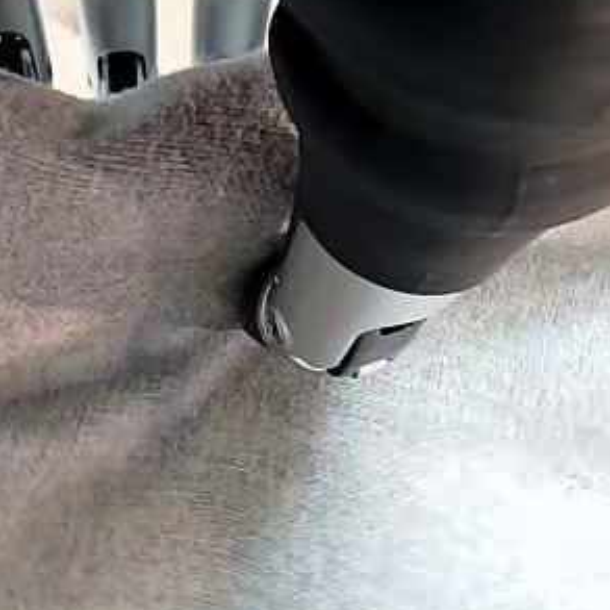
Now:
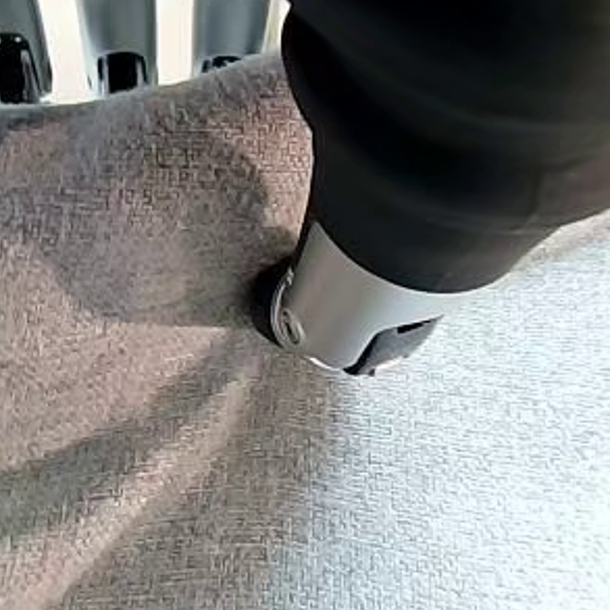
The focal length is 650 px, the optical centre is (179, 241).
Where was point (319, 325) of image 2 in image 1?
moved
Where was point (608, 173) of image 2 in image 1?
on the gripper
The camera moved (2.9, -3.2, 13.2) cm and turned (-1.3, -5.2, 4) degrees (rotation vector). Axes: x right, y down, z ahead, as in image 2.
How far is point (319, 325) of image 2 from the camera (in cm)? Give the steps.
Match in image 1: it moved, so can't triangulate
Estimated depth: about 9.0 cm
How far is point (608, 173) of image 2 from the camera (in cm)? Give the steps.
Match in image 1: it moves with the camera, so can't triangulate
Estimated depth: about 6.4 cm
